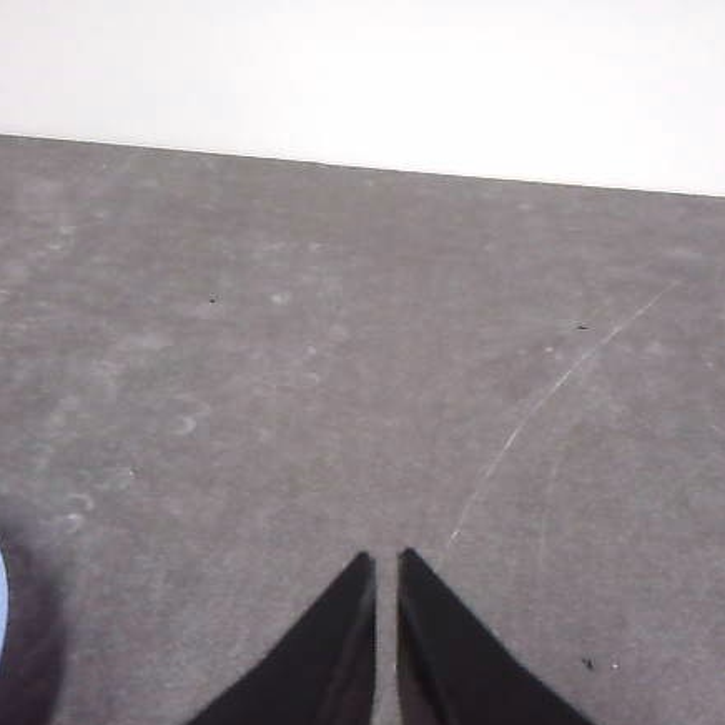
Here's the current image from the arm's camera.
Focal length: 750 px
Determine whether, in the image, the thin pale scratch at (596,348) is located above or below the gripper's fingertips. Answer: The thin pale scratch at (596,348) appears above the gripper's fingertips in the image.
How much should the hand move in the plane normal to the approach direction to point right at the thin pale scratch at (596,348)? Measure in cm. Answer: Aligning the claw with the thin pale scratch at (596,348) in the gripper's frame takes 12.6 cm to the right and 6.1 cm down.
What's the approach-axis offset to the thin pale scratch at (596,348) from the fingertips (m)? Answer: In the gripper's forward direction, the gap from the tips to the thin pale scratch at (596,348) measures 0.318 m.
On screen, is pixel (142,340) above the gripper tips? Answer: Yes.
